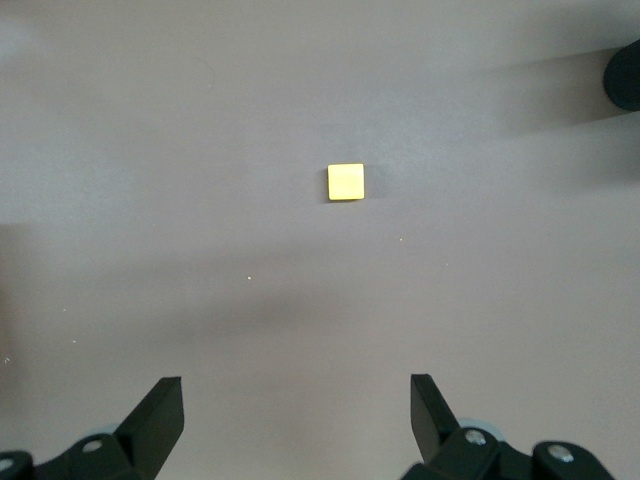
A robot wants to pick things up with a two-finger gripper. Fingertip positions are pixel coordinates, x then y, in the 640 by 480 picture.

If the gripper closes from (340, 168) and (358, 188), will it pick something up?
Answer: No

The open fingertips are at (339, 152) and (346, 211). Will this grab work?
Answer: Yes

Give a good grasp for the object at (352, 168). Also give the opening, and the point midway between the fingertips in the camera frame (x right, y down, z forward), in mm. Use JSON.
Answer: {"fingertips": [[322, 183], [369, 182]], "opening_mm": 69, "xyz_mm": [35, -88, 581]}

